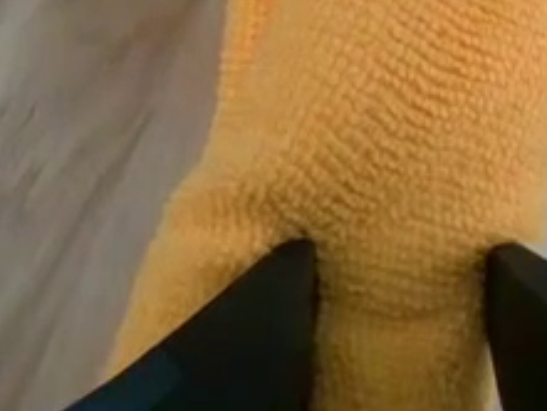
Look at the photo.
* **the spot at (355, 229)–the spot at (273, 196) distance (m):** 0.011
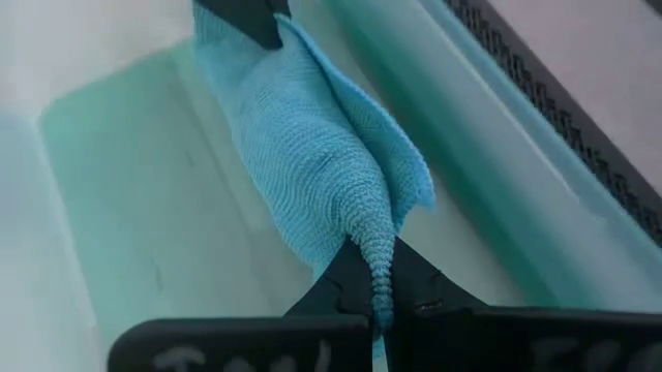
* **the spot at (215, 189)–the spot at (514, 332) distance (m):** 0.145
